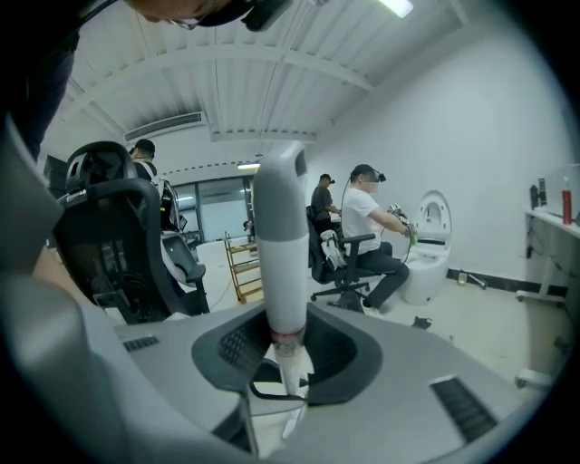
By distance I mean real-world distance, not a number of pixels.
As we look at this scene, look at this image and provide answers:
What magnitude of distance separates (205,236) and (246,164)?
2.518 meters

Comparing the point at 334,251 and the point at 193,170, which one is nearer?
the point at 334,251

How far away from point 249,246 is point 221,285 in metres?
1.078

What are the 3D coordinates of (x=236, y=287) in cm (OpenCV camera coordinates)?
(-58.3, 65.0, 142.1)

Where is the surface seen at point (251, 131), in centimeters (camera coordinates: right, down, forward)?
(-78.9, -208.8, 248.5)

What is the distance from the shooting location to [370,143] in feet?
5.611

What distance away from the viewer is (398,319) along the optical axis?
811 millimetres

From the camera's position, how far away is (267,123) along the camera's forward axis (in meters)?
2.330

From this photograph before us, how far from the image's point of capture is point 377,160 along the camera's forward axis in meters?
1.685

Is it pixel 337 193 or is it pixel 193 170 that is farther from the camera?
pixel 193 170

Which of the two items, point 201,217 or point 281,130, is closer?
point 281,130

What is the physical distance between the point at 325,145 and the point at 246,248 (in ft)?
9.022

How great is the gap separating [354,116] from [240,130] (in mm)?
2212

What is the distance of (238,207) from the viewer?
4193 mm

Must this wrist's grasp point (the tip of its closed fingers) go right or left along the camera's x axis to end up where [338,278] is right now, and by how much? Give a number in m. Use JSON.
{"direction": "right", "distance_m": 0.409}

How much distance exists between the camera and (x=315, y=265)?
1.138 m

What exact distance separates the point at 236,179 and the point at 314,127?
2.784m

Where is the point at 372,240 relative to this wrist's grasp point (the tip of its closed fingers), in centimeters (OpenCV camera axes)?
(66.0, 2.9, 86.8)

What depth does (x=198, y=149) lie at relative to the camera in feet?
8.332

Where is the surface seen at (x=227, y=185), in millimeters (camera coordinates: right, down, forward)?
(-1953, -1421, 4004)

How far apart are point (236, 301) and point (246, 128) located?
10.113 feet

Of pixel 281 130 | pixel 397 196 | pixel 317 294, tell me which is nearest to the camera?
pixel 317 294

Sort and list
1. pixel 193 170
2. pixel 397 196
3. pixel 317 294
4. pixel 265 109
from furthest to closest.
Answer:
pixel 193 170 > pixel 265 109 > pixel 397 196 > pixel 317 294

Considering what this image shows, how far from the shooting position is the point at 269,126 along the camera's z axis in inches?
95.76

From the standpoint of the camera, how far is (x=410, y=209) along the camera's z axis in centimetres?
138.4

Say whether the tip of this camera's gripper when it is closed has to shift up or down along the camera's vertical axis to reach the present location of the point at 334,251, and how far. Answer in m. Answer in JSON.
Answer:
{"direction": "down", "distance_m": 0.122}

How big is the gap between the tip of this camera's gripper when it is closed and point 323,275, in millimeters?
1085
